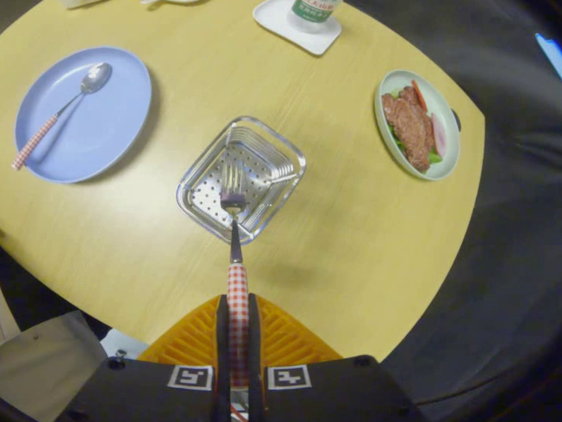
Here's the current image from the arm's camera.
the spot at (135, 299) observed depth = 11.0 in
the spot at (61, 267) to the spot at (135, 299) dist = 5.0 in
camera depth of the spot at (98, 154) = 9.6 in
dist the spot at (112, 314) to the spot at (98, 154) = 10.2 in
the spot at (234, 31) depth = 11.1 in
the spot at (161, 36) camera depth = 10.1 in
